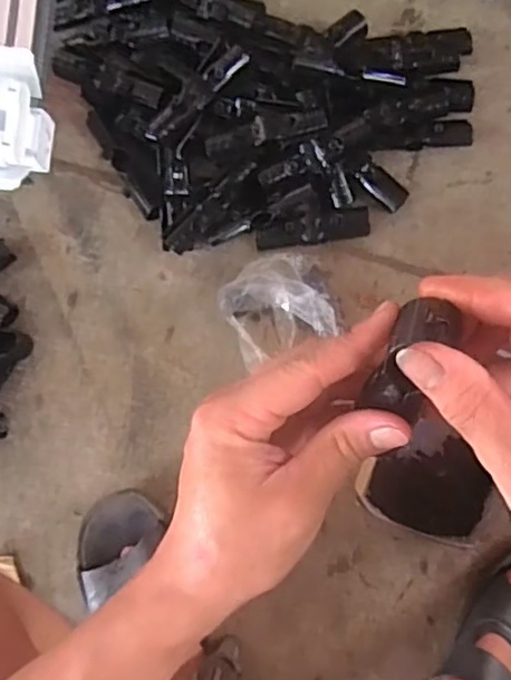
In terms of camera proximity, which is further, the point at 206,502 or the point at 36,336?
the point at 36,336

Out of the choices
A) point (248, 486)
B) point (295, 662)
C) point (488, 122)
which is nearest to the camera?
point (248, 486)

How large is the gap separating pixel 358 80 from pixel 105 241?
0.336m

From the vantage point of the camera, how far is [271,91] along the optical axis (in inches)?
30.35

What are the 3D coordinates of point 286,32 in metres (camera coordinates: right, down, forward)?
(0.039, -0.357, 0.791)

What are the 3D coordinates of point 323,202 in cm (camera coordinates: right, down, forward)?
(7.9, -15.5, 75.4)

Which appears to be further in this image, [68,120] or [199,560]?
[68,120]

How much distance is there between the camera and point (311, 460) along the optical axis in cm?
30.0

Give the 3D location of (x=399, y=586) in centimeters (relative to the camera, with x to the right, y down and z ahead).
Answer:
(15.7, 26.8, 70.0)

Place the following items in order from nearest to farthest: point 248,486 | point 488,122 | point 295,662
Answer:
point 248,486
point 295,662
point 488,122

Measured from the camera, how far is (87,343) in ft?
2.550

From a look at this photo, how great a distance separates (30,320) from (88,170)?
0.608 feet

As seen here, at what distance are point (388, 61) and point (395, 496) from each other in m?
0.493

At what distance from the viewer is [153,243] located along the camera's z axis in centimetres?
78.9

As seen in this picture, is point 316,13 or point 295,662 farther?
point 316,13

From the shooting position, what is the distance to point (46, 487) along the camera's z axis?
75.4 centimetres

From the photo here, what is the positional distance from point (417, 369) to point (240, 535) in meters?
0.106

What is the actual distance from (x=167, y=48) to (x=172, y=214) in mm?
199

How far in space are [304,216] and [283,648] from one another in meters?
0.473

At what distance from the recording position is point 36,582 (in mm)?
738

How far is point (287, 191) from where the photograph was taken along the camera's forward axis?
2.429 ft

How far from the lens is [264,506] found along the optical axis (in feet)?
0.953

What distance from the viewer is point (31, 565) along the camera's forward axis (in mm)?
746
